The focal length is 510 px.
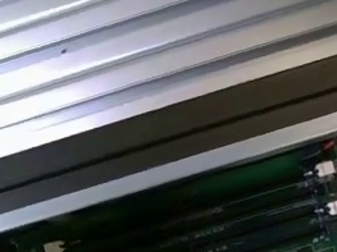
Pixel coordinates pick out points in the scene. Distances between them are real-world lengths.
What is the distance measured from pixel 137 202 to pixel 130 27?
0.11m

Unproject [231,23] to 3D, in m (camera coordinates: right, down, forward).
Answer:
(0.039, -0.061, 0.312)

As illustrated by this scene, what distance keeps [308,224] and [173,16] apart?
0.492 feet

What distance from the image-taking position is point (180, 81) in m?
0.31

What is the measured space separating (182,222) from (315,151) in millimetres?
81

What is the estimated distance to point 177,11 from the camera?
1.046ft

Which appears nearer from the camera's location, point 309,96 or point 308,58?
point 309,96

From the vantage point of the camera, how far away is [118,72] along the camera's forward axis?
12.55 inches

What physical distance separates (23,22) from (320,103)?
0.826 feet

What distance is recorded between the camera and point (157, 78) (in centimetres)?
31.4

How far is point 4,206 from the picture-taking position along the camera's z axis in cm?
13.3

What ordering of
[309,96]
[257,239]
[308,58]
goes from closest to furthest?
[309,96]
[257,239]
[308,58]

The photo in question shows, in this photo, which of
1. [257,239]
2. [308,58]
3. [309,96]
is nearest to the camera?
[309,96]

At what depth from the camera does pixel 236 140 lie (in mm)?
124

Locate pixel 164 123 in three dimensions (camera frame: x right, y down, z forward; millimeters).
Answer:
(-1, 0, 127)

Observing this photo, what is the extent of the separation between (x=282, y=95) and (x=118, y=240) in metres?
0.18

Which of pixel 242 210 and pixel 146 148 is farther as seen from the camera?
pixel 242 210

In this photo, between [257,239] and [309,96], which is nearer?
[309,96]

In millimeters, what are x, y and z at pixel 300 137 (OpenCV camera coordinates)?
(33, 3, 123)

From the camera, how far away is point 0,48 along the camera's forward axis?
332 millimetres

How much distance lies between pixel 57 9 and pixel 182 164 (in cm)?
23.1

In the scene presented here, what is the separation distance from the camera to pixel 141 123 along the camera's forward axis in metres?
0.13

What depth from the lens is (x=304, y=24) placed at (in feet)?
1.00
